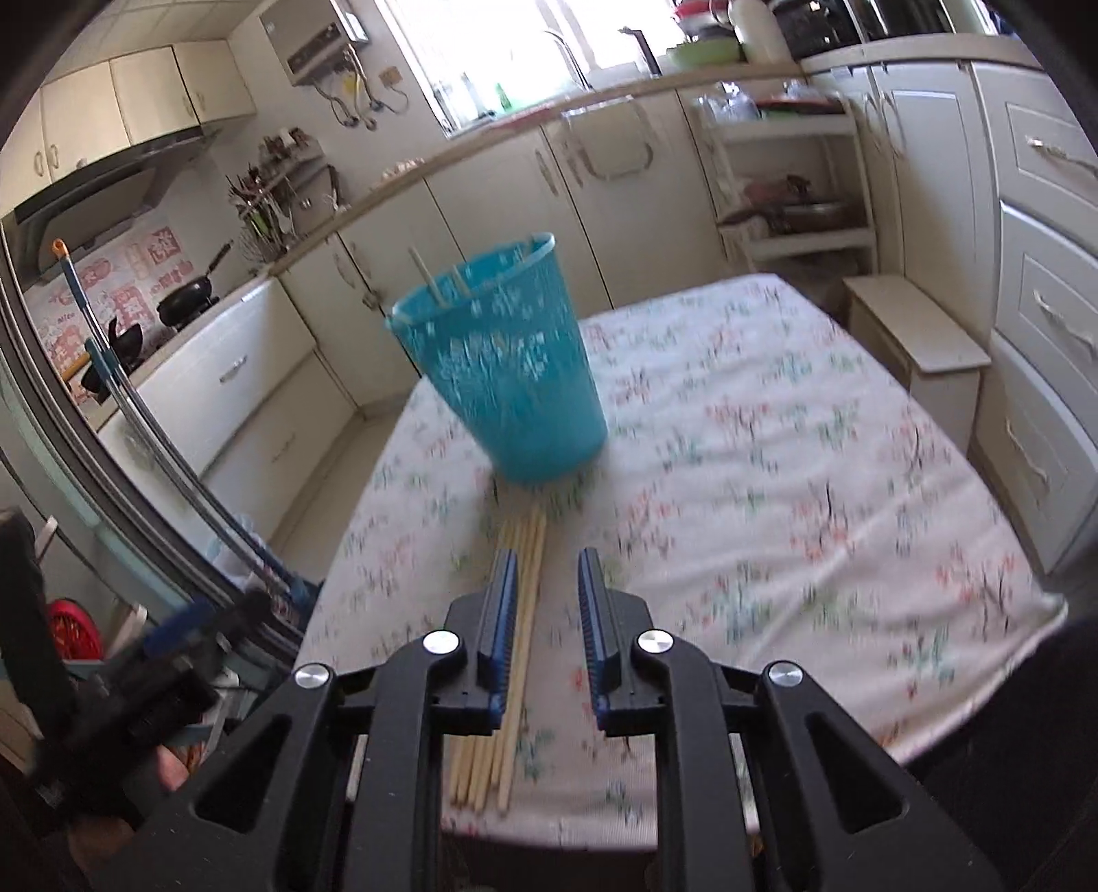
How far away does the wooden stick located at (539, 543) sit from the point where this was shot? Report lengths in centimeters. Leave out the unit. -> 27.8
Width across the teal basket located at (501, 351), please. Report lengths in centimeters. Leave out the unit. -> 10.2
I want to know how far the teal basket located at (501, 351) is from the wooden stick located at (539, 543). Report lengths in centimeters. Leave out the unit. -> 12.6
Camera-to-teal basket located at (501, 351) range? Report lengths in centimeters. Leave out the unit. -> 24.6
